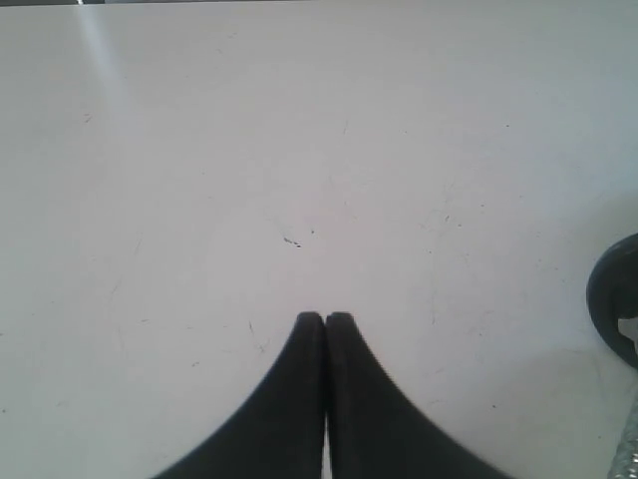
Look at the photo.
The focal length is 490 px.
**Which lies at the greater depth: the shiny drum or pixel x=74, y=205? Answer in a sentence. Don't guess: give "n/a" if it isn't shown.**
n/a

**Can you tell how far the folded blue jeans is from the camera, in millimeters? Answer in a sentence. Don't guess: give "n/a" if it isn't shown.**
n/a

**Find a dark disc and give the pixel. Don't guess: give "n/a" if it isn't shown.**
x=618, y=303

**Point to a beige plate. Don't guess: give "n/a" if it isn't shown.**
n/a

